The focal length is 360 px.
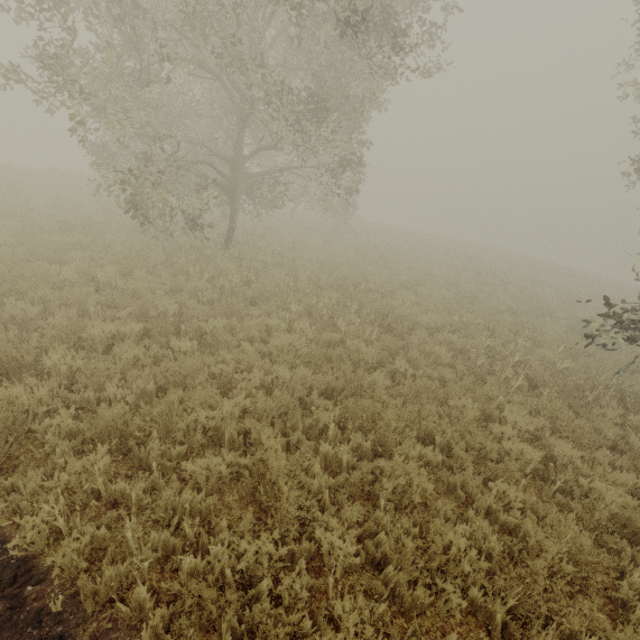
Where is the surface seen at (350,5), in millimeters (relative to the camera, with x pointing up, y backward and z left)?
(5616, -6357, -528)

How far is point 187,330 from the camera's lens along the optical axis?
24.2 ft

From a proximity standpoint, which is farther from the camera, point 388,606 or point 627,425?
point 627,425

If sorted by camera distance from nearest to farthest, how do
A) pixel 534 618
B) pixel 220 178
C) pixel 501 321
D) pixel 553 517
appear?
pixel 534 618 < pixel 553 517 < pixel 501 321 < pixel 220 178

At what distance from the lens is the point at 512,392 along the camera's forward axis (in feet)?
26.9

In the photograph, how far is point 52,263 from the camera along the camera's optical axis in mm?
9017

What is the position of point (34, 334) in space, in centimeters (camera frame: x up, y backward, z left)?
(-24, -566, 466)

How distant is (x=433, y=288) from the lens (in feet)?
47.5

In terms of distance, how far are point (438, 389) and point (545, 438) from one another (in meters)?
1.93

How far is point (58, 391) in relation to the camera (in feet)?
15.9

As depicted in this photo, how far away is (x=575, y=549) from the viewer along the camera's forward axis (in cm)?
413

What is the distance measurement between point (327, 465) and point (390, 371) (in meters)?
3.29

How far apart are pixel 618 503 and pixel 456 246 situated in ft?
106

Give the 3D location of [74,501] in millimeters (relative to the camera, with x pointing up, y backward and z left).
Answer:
(-1874, -3631, 2540)

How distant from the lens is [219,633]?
300 cm

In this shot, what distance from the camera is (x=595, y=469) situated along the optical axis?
5.59m

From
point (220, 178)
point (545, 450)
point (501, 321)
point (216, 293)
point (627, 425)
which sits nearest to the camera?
point (545, 450)

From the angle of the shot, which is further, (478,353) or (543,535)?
(478,353)

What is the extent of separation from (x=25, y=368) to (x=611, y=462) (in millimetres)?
9711

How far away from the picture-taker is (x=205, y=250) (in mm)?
12277

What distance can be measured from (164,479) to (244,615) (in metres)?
1.71

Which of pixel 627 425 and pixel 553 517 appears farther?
pixel 627 425
